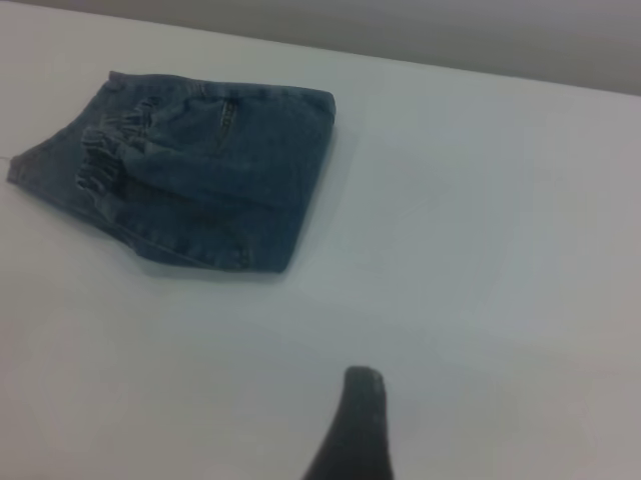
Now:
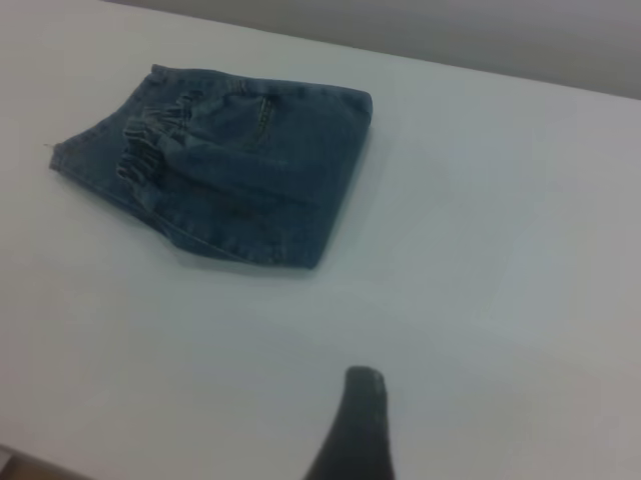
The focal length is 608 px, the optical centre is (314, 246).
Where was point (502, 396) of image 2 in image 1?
[475, 391]
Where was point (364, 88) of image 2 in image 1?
[327, 89]
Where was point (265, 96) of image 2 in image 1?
[226, 99]
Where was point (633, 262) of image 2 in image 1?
[599, 250]
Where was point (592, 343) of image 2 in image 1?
[562, 333]
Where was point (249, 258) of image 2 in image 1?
[216, 264]
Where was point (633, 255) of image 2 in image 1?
[598, 243]
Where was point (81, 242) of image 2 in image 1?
[41, 256]
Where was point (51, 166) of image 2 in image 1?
[8, 179]
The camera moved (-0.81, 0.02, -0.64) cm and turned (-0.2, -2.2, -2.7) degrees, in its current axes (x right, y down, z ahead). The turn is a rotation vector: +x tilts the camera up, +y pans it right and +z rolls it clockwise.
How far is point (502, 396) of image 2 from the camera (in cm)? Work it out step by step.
In image 1: (475, 391)
Lens distortion: small
Corrected for the turn = (475, 391) rotated by (0.2, 2.2, 2.7) degrees = (493, 398)
Shift in x = 493 - 502 = -9 px, too small to triangulate
Depth by eye ≈ 45.7 cm
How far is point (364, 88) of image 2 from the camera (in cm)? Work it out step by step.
In image 1: (327, 89)
Lens distortion: small
Corrected for the turn = (327, 89) rotated by (0.2, 2.2, 2.7) degrees = (358, 88)
Shift in x = 358 - 364 = -6 px, too small to triangulate
Depth by eye ≈ 70.5 cm
